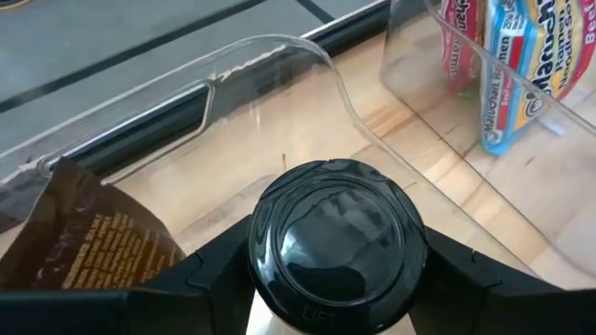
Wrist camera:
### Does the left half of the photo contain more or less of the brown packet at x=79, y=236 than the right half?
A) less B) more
B)

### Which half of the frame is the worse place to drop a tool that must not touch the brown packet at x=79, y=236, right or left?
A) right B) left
B)

